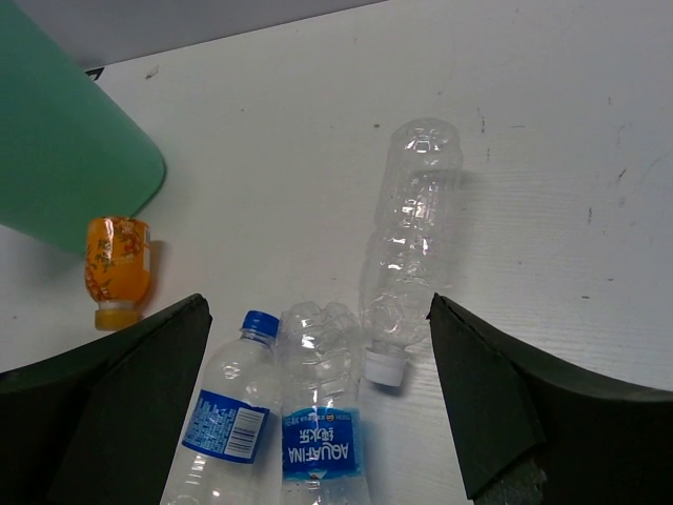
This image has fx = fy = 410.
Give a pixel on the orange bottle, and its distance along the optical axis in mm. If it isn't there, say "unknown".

(117,267), 424 mm

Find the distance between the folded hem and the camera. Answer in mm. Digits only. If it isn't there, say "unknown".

unknown

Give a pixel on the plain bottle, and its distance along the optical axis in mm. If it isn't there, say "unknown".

(416,242), 321 mm

